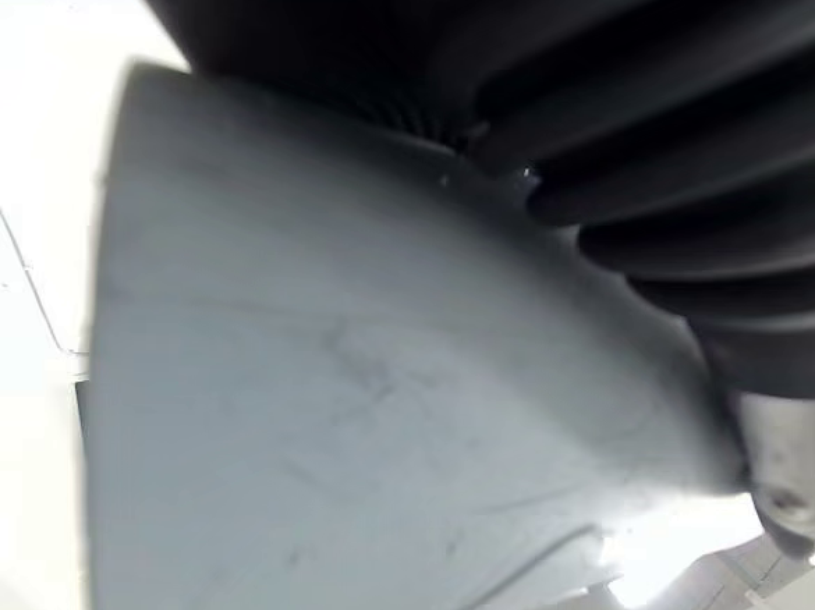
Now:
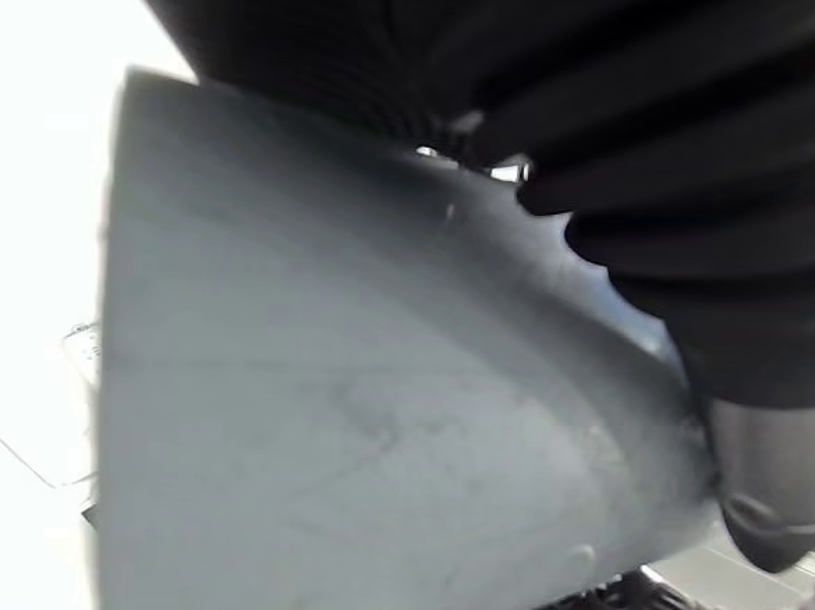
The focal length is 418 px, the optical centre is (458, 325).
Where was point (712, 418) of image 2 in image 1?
on the gripper
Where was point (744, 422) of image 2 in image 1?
on the gripper
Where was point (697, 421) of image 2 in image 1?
on the gripper
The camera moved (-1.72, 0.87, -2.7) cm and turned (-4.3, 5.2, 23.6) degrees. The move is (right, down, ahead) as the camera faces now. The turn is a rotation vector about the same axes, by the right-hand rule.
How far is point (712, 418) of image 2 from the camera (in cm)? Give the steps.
Match in image 1: it moves with the camera, so can't triangulate
Depth ~ 8.6 cm
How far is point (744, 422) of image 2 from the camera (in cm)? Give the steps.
Match in image 1: it moves with the camera, so can't triangulate
Depth ~ 8.1 cm
